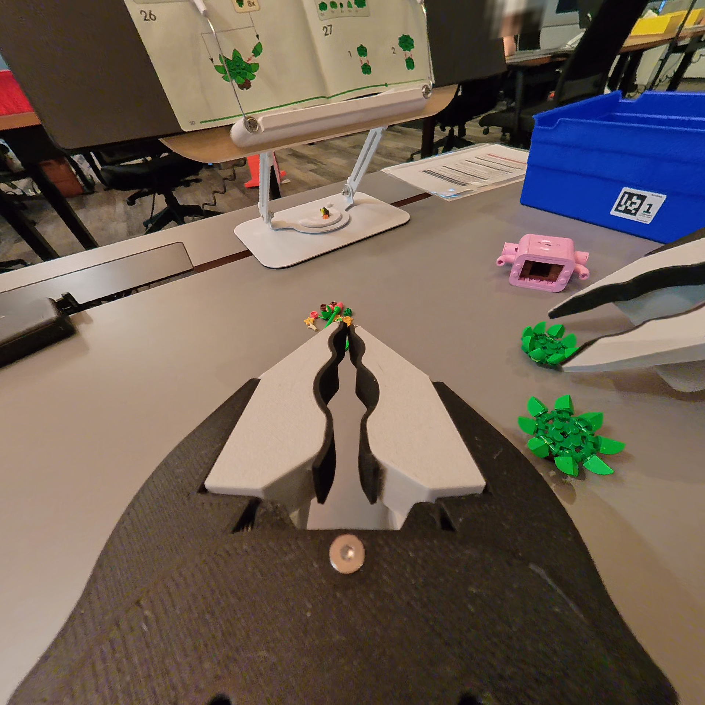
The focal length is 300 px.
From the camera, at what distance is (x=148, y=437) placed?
208 mm

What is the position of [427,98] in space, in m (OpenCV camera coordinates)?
(0.079, -0.266, 0.310)

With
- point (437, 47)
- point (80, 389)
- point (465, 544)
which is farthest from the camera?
point (437, 47)

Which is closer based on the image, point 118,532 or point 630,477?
point 118,532

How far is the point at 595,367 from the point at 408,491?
7.25 inches

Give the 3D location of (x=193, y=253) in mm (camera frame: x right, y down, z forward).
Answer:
(-216, -134, 403)

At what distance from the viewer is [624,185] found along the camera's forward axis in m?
0.33

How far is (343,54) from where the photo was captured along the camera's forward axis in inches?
10.68

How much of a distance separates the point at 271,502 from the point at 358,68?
0.37 metres

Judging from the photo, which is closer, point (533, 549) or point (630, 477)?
point (533, 549)

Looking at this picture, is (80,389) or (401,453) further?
(80,389)

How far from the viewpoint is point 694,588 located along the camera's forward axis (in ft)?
0.43

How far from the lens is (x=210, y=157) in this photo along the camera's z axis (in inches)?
9.93

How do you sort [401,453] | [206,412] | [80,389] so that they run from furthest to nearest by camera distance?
1. [80,389]
2. [206,412]
3. [401,453]

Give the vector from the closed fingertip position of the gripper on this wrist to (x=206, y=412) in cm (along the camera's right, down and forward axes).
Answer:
(-10.9, 5.9, 6.7)

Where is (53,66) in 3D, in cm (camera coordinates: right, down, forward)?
(-19.6, -18.7, 19.3)

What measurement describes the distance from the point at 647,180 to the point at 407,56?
282mm

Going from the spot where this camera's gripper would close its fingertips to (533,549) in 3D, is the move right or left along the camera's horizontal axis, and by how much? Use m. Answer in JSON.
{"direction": "right", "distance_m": 0.033}

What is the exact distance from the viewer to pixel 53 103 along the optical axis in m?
0.20

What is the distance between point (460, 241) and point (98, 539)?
420 millimetres

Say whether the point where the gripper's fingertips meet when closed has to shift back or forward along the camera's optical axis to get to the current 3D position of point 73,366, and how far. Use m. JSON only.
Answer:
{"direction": "forward", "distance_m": 0.111}

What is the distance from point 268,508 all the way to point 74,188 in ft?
13.93

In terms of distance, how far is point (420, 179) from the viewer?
53.9 centimetres

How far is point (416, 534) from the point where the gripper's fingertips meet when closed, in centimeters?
11.1

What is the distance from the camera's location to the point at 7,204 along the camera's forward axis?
1313 millimetres

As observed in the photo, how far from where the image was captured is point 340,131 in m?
0.29

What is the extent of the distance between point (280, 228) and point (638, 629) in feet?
1.55
